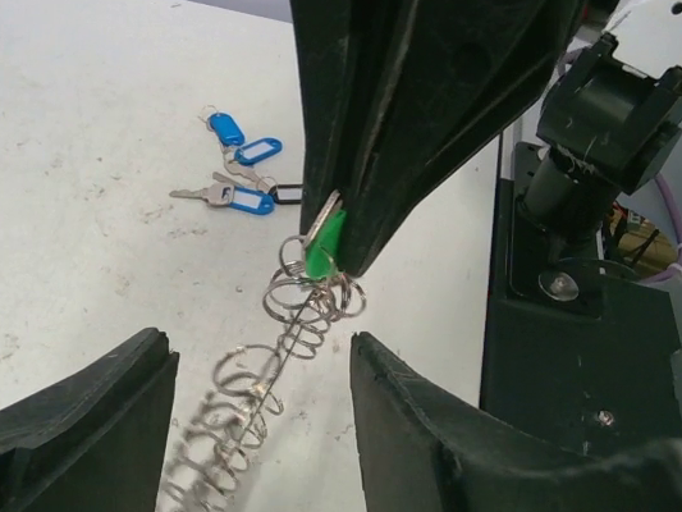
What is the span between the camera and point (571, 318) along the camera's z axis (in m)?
0.426

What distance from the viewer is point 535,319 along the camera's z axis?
16.54 inches

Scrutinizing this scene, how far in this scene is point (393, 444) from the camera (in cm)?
9.0

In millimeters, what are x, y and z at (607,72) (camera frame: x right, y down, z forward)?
(168, -117, 378)

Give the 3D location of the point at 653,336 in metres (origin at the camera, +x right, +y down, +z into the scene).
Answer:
(0.226, 0.059, 0.428)

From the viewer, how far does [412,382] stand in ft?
0.343

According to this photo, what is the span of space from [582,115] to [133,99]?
1.281 feet

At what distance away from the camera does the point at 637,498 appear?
1.39 inches

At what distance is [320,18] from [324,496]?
0.868ft

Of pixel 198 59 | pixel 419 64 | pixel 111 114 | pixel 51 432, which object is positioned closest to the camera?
pixel 51 432

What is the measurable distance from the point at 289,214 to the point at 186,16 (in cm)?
35.0

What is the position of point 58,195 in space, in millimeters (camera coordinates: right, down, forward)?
(-228, -49, 425)

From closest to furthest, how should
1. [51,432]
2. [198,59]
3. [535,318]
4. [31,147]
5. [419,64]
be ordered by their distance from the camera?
[51,432]
[419,64]
[535,318]
[31,147]
[198,59]

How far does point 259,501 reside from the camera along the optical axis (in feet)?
0.982

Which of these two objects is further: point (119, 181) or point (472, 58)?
point (119, 181)

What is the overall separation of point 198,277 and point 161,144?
0.159 metres

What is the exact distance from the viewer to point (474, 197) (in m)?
0.506

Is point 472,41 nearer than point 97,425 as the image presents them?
No

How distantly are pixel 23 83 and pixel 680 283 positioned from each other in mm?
613

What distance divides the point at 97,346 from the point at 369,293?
193 mm

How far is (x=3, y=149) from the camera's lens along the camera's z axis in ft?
1.477

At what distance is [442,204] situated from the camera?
494 mm

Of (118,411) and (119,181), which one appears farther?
(119,181)
